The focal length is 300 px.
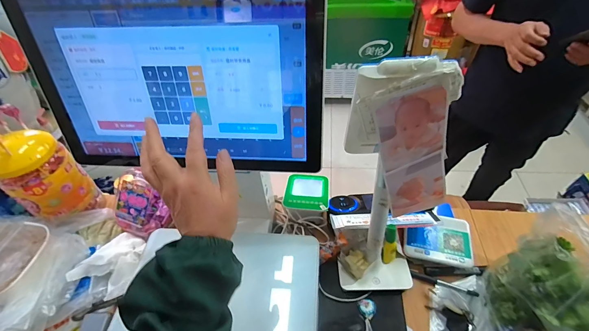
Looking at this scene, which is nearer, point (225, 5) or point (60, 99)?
point (225, 5)

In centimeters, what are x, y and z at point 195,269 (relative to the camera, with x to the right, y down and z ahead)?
(-10.2, 10.8, 30.9)

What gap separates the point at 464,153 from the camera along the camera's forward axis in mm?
1391

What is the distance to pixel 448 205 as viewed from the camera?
759 mm

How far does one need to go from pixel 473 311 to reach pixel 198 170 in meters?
0.594

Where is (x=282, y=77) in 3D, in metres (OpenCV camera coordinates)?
(-0.014, -0.106, 0.358)

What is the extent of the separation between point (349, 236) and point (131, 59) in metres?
0.535

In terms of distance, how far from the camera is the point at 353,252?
638mm

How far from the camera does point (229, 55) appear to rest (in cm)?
35.0

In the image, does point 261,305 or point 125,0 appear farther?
point 261,305

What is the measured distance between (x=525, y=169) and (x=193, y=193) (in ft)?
7.230

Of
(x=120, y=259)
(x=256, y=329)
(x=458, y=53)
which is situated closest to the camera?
(x=256, y=329)

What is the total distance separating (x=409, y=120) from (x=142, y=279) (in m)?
0.388

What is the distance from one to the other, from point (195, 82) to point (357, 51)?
190.0 cm

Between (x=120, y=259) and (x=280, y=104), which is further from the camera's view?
(x=120, y=259)

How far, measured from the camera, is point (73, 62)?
372mm

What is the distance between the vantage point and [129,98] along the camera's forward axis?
0.390m

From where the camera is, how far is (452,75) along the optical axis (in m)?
0.376

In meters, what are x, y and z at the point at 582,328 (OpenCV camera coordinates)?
(0.433, 0.245, 0.449)

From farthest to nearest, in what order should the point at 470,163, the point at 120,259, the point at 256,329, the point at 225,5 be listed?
the point at 470,163
the point at 120,259
the point at 256,329
the point at 225,5

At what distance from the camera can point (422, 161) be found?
47.2 centimetres

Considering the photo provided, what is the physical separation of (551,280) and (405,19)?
1784 mm

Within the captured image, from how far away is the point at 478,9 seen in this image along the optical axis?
0.966m
